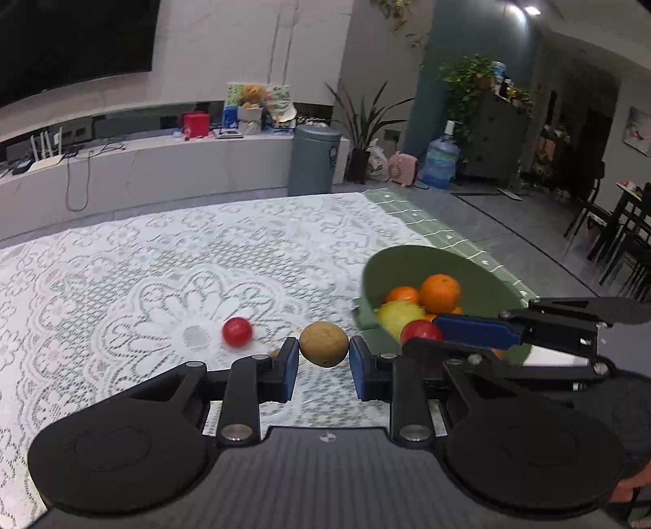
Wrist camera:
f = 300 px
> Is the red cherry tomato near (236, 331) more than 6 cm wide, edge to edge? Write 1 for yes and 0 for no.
0
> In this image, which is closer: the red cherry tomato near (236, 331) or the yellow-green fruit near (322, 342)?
The yellow-green fruit.
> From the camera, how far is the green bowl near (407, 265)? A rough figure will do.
36 cm.
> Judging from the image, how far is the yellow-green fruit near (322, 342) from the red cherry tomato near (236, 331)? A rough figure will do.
17 cm.
